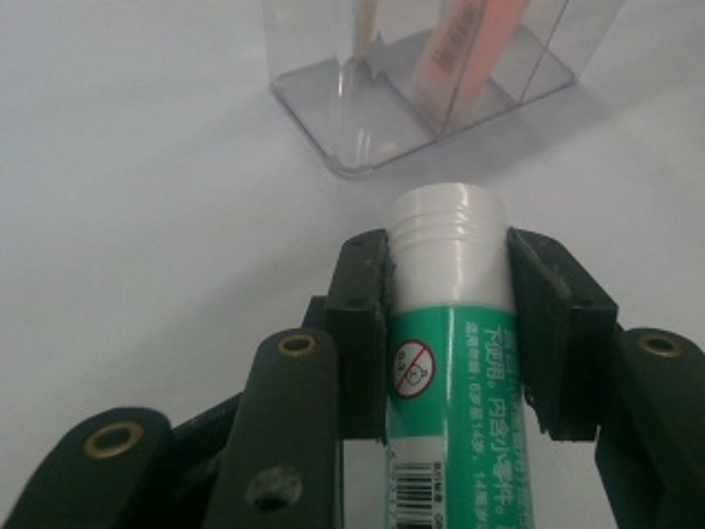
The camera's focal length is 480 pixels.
Query: For this image, determine the depth of the thin light-coloured stick seen at <364, 23>. I need it in inches.
Result: 4.7
Query: For this image, determine the depth of the glue stick seen at <452, 320>. I need it in inches.
Result: 3.1
Query: For this image, determine the depth of the surface at <318, 283>. I need it in inches.
Result: 5.8
Query: For this image, determine the depth of the surface at <404, 340>. I need it in inches.
Result: 3.2
Query: For this image, determine the depth of the surface at <404, 344>. I need it in inches.
Result: 3.2
